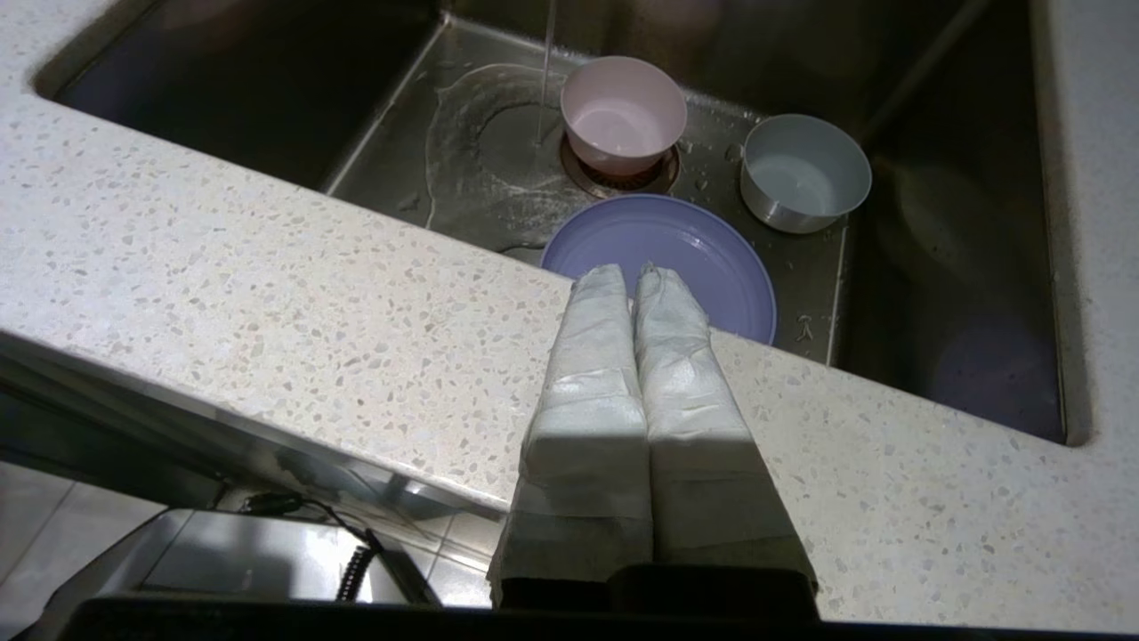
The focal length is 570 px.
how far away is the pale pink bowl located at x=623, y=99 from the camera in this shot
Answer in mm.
585 millimetres
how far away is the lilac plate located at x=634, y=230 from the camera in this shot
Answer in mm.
520 millimetres
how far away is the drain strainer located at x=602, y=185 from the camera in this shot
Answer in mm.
569 millimetres
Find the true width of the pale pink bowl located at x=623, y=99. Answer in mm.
119 millimetres
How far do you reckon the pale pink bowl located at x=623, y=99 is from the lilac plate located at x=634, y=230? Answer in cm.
16 centimetres
